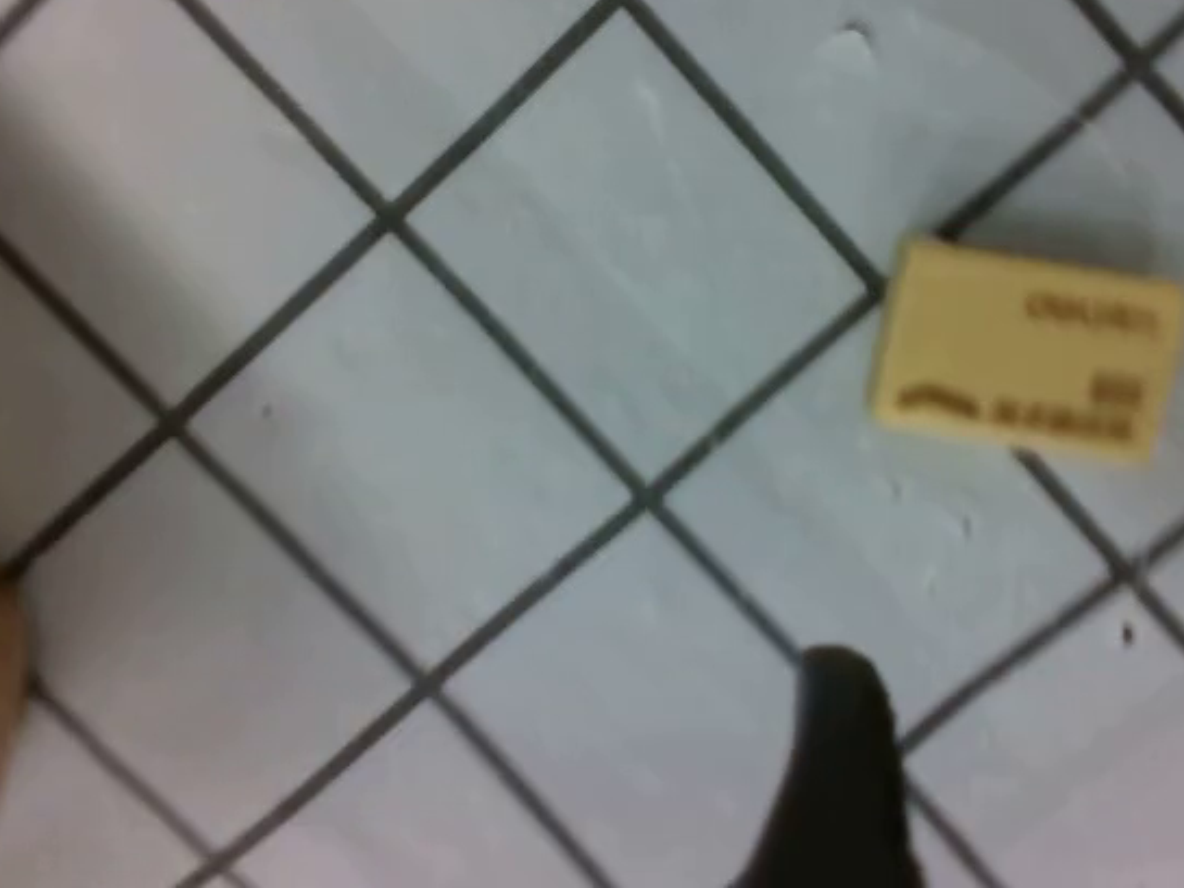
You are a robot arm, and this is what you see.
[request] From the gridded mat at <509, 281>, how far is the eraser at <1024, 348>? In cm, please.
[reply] 6.9
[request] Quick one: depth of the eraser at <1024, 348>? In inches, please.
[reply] 6.8
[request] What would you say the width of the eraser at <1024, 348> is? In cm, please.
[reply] 2.5
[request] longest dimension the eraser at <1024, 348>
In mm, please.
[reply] 39
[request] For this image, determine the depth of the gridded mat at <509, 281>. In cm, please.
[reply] 17.8
